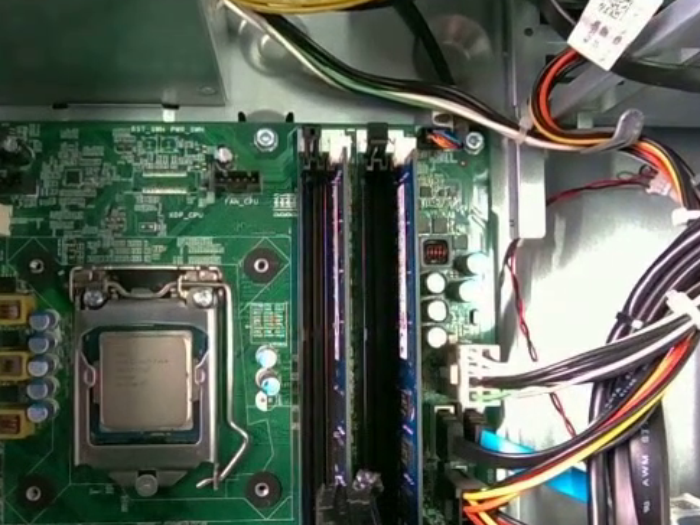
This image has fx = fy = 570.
Measured from the camera, the square silver processor at (147, 382) is 18 centimetres away.
The distance between the lens and the green motherboard at (139, 191) is 19 centimetres.
A straight line from the green motherboard at (139, 191) to the point at (439, 289) would be 11 centimetres long.
The point at (439, 289) is at a depth of 19 centimetres.
The distance from the point at (150, 429) to the point at (423, 218) is 12 centimetres.
The distance from the camera to the point at (58, 394) is 18 centimetres.
The depth at the point at (588, 95) is 18 centimetres.
